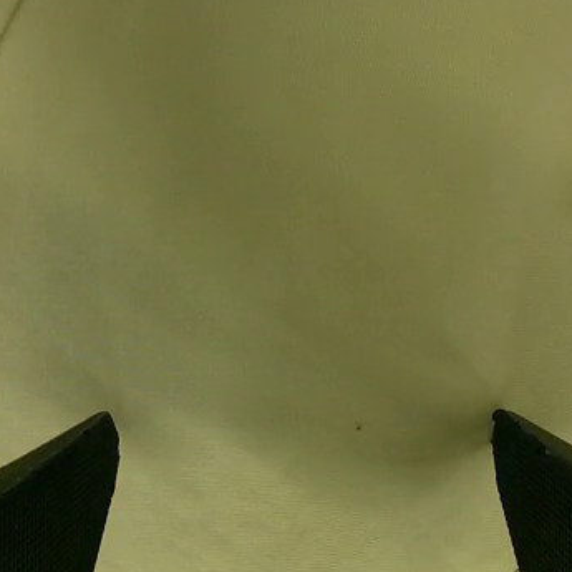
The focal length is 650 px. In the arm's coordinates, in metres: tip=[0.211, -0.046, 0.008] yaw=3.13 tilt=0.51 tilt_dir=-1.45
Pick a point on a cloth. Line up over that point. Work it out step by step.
Cloth: at (292, 204)
Spot straight below the gripper: (302, 424)
Error right in the picture ≈ -0.002 m
Error up in the picture ≈ 0.051 m
Picture right, in the arm's axes = (cos(yaw), sin(yaw)) = (cos(3.13), sin(3.13)) = (-1.000, 0.012)
Picture up, in the arm's axes = (-sin(yaw), cos(yaw)) = (-0.012, -1.000)
Move = error right × picture right + error up × picture up = -0.002 × (-1.000, 0.012) + 0.051 × (-0.012, -1.000) = (0.001, -0.051) m
Goal = tip + move = (0.211, -0.046) + (0.001, -0.051) = (0.212, -0.097) m
Distance to move = √(0.001² + (-0.051)²) = 0.051 m
Already lined up (within 0.02 m)? 0.051 ≥ 0.02, so no
